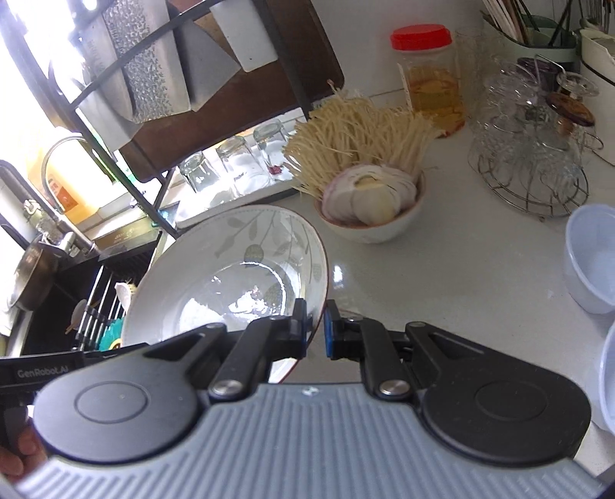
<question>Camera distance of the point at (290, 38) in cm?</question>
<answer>About 31.3 cm from the camera.</answer>
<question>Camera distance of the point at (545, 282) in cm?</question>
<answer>About 21.0 cm from the camera.</answer>
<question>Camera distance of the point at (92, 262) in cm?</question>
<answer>About 57.6 cm from the camera.</answer>
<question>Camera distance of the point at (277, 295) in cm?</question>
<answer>About 18.6 cm from the camera.</answer>
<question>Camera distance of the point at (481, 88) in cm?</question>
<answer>About 35.7 cm from the camera.</answer>
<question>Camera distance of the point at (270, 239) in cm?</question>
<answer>About 20.7 cm from the camera.</answer>
